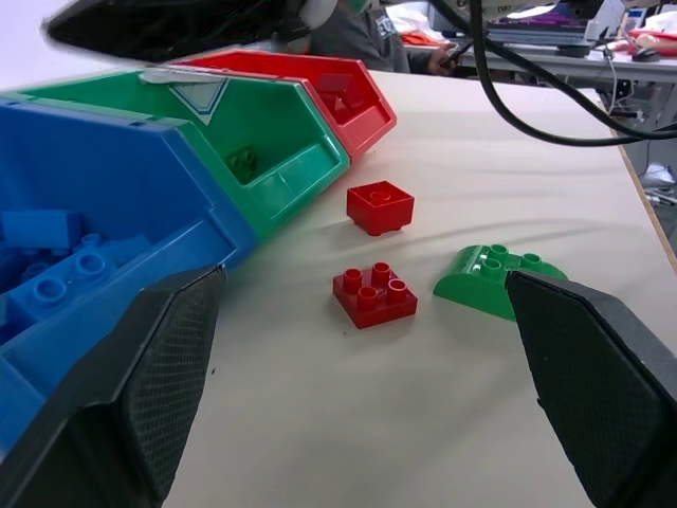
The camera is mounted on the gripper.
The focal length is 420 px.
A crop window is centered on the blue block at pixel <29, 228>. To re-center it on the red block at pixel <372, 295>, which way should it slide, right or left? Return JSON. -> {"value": "right"}
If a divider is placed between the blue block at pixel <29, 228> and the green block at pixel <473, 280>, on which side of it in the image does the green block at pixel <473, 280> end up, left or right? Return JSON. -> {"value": "right"}
